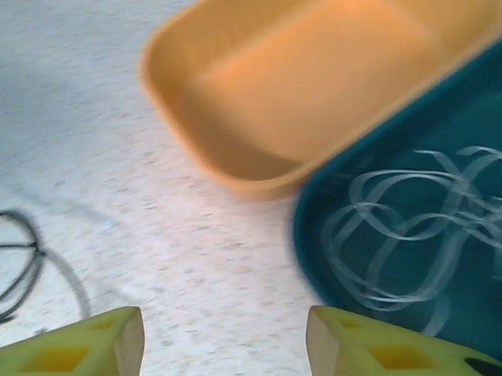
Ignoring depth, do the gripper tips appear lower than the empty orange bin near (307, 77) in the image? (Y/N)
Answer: Y
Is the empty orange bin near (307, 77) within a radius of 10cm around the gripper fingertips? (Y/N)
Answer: N
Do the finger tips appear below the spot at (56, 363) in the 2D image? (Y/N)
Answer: N
